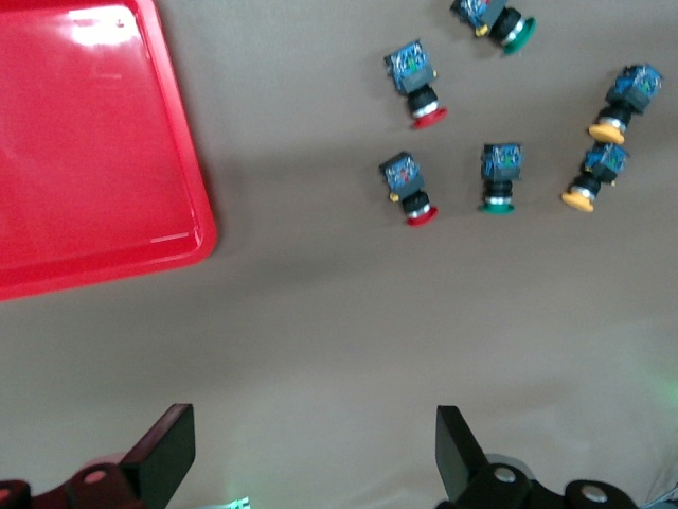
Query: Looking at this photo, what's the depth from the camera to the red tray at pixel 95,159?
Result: 39.3 centimeters
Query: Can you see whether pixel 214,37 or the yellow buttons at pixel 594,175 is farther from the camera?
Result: the yellow buttons at pixel 594,175
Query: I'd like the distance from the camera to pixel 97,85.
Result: 37.0 centimeters
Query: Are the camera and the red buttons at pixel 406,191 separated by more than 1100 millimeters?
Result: nope
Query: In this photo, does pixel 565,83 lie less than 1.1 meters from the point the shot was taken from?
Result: yep
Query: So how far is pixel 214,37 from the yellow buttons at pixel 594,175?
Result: 44.8 centimeters
